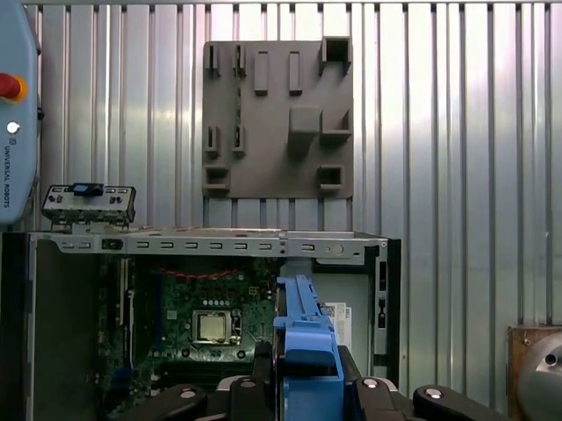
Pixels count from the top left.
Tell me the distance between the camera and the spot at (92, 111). Approx. 19.1 in
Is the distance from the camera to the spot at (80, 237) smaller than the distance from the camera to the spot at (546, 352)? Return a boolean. True
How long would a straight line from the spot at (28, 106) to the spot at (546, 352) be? Approx. 29.1 in
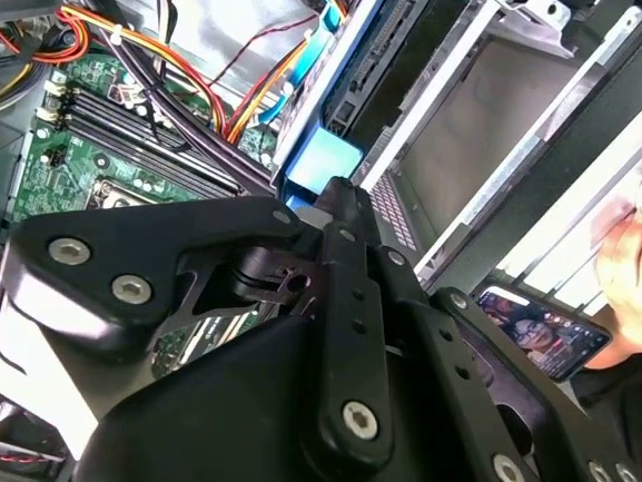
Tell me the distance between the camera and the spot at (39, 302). Approx. 2.6 in
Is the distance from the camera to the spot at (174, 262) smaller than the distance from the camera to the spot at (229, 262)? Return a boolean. True
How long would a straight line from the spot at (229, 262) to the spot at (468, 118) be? Approx. 8.4 in
